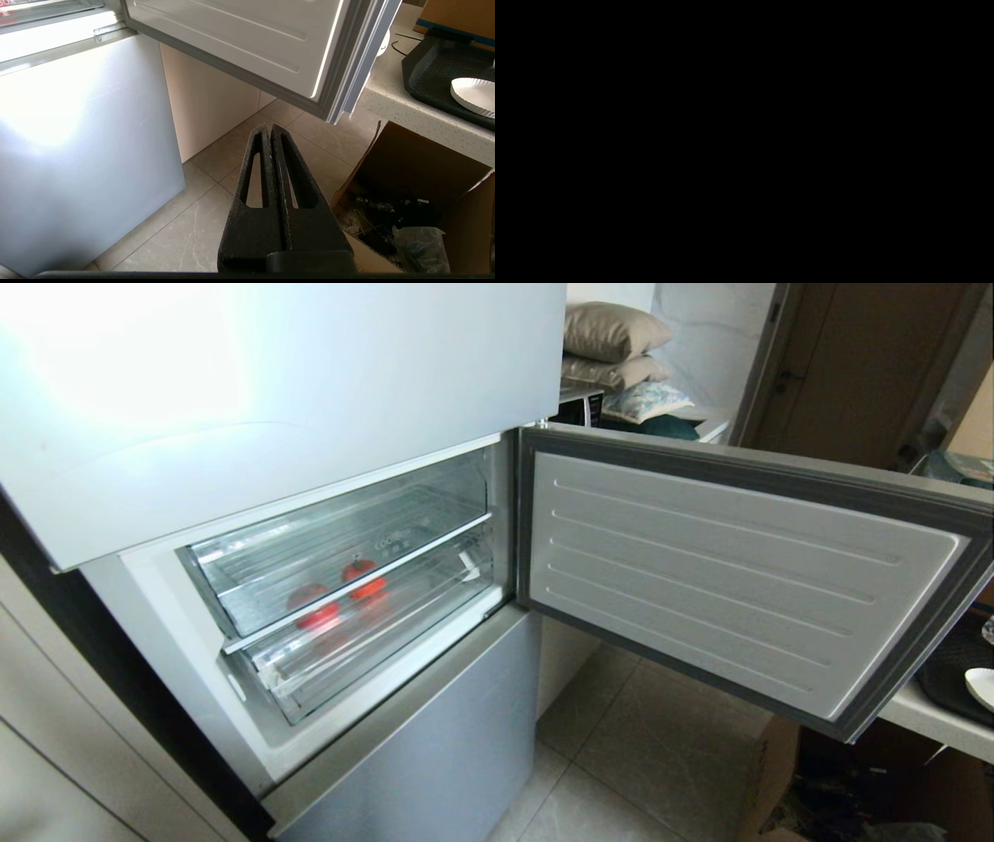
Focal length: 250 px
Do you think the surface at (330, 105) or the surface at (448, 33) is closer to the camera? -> the surface at (330, 105)
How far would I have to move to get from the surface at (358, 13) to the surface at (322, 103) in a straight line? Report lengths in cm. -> 14.1 cm
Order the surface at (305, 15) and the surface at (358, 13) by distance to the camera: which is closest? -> the surface at (358, 13)
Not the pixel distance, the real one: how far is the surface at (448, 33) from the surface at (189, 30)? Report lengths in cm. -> 62.8 cm
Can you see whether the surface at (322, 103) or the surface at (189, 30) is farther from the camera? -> the surface at (189, 30)
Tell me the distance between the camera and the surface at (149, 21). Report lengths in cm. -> 59.3 cm
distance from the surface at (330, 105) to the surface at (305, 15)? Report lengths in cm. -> 14.1 cm
